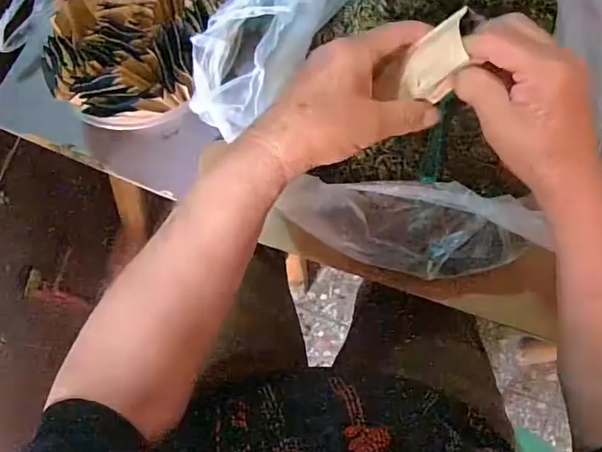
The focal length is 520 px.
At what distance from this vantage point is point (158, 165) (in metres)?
0.468

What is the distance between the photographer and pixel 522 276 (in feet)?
1.366

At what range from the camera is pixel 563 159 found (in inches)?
10.05

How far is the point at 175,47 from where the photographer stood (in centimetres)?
36.9

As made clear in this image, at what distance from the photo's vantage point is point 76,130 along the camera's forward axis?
0.465 m

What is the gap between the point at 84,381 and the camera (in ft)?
0.859

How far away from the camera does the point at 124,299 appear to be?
0.277m

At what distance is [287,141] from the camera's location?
0.945 feet

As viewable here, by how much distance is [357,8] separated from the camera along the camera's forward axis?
411 millimetres
